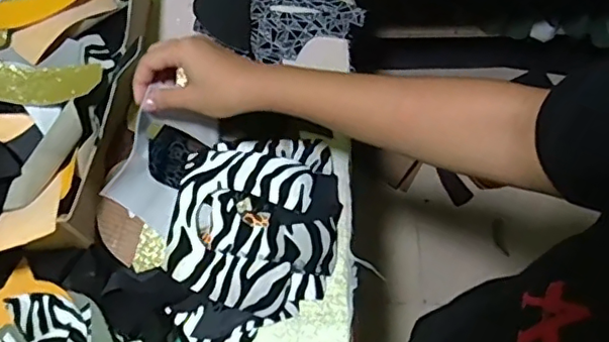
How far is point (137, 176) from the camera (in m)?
0.52
